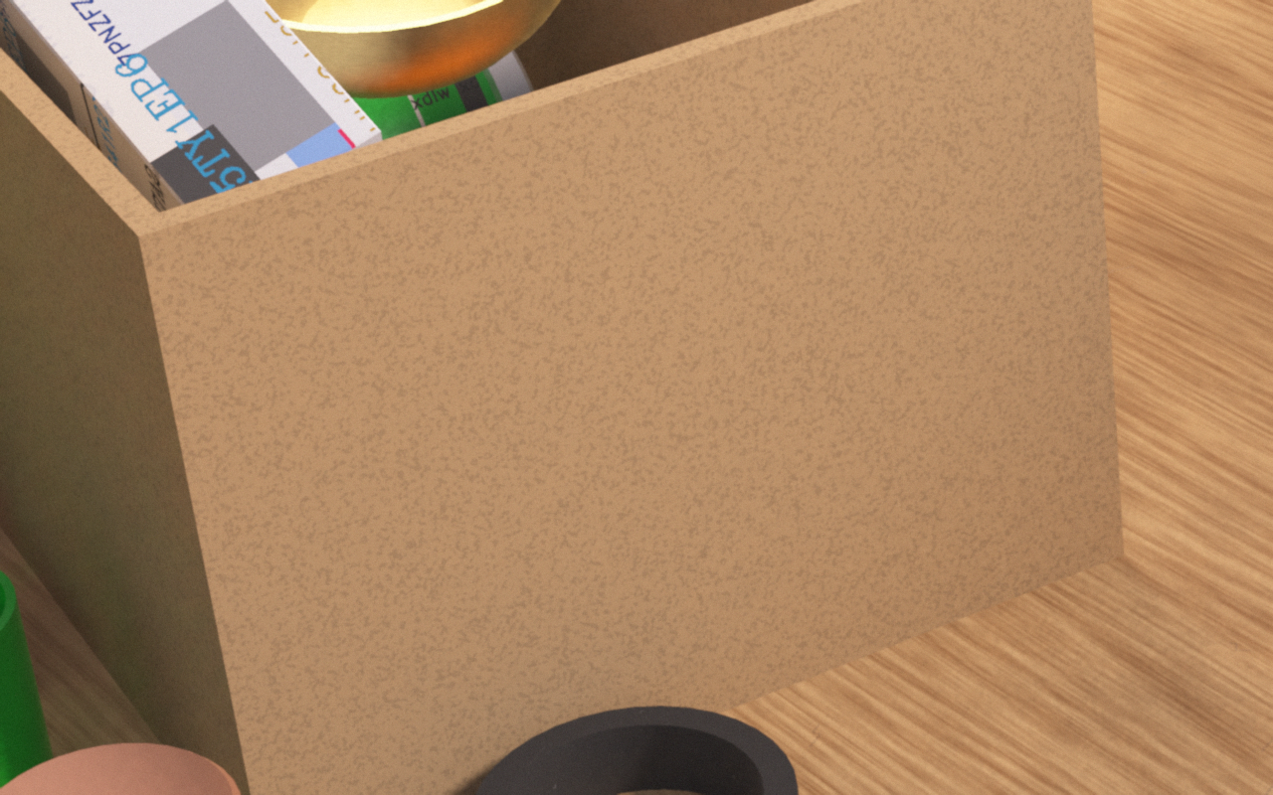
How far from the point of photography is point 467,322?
1092mm

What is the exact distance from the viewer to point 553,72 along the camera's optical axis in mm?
1537

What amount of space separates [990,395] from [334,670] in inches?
8.81

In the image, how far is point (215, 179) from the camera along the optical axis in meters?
1.140

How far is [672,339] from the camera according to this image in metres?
1.127

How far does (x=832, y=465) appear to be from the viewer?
3.853 ft

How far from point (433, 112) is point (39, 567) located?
0.712 ft

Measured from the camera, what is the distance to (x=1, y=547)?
52.26 inches

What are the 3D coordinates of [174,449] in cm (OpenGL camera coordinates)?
(-12.8, -1.4, -107.3)

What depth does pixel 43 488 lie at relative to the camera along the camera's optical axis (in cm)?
125.1

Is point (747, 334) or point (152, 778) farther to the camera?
point (747, 334)

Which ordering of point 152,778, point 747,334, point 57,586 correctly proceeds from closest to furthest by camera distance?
point 152,778 → point 747,334 → point 57,586

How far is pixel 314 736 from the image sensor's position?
112.7cm

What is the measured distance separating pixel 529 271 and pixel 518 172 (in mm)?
31

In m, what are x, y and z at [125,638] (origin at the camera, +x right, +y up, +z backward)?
(-0.160, -0.076, -1.211)

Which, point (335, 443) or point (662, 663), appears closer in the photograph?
point (335, 443)

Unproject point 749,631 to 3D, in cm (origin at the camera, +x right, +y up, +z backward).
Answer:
(3.5, -7.2, -118.6)

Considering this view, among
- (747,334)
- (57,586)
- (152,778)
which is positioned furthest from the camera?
(57,586)

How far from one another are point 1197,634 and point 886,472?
11.2 cm

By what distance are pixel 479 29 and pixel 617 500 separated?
0.180 m

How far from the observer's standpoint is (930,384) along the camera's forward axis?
46.41 inches

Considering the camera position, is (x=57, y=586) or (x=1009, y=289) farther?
(x=57, y=586)

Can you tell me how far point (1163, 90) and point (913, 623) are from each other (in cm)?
38.5
